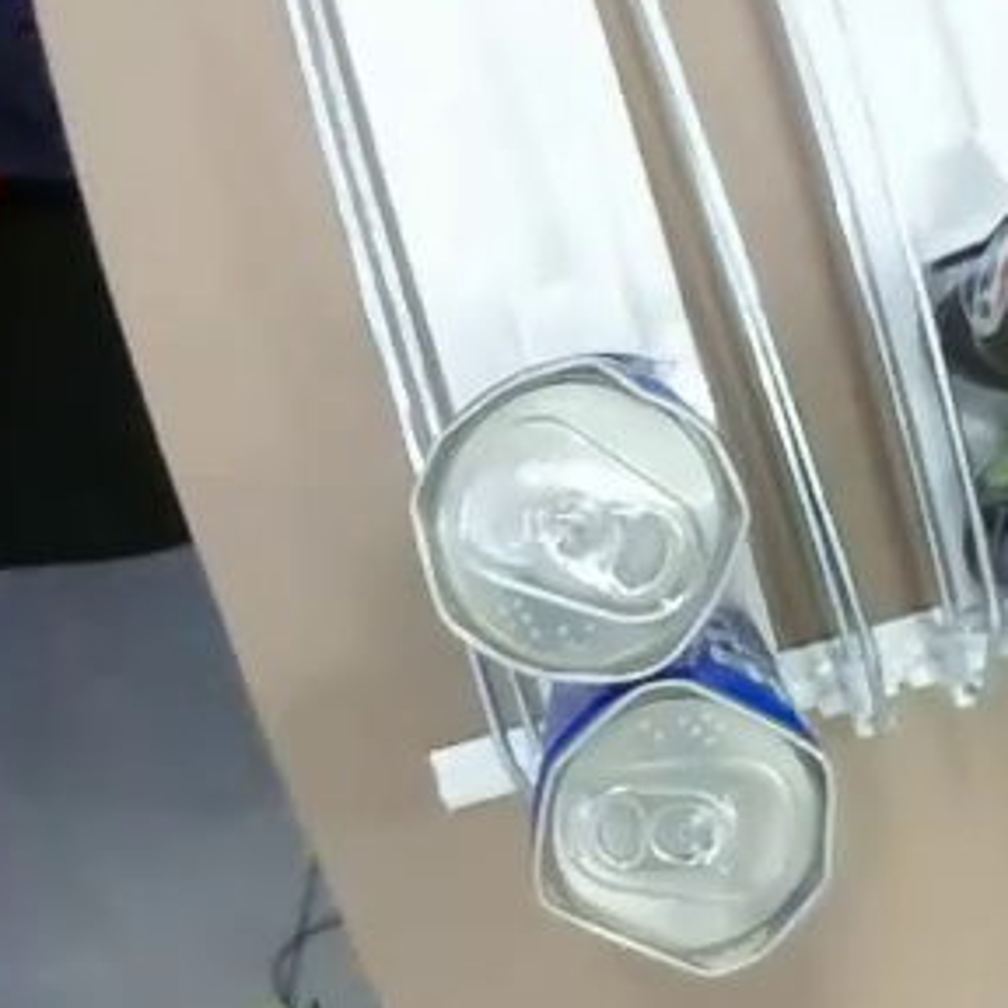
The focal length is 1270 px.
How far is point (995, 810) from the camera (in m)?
0.358
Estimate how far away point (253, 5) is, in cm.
31.2
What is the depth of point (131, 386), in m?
0.834
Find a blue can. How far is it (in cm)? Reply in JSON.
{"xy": [684, 799], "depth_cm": 20.5}
